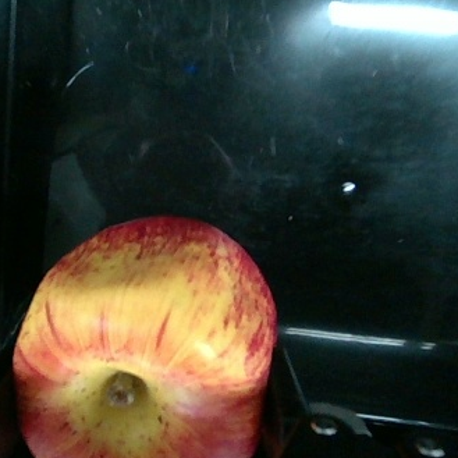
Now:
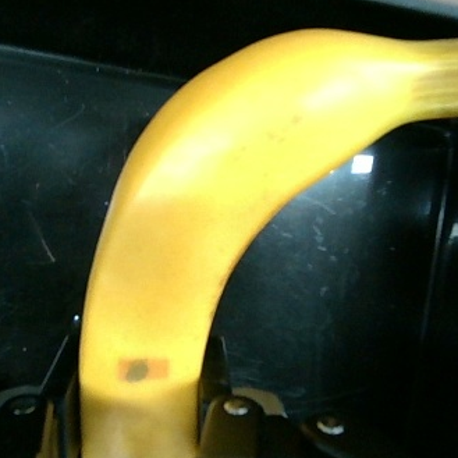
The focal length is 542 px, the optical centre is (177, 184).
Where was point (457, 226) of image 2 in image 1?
out of view
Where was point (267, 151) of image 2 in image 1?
out of view
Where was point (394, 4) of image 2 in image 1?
out of view
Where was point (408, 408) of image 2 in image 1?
out of view
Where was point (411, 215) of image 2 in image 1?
out of view
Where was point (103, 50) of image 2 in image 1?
out of view
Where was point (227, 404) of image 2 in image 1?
on the gripper
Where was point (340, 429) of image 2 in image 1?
on the gripper
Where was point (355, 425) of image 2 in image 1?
on the gripper
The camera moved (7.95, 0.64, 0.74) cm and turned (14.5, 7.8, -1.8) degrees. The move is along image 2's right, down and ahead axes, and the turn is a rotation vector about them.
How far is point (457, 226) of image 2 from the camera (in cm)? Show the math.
Same point in image 1: out of view, so can't triangulate
Depth: about 22.9 cm
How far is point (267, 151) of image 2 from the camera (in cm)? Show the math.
Same point in image 1: out of view, so can't triangulate
Depth: about 11.7 cm
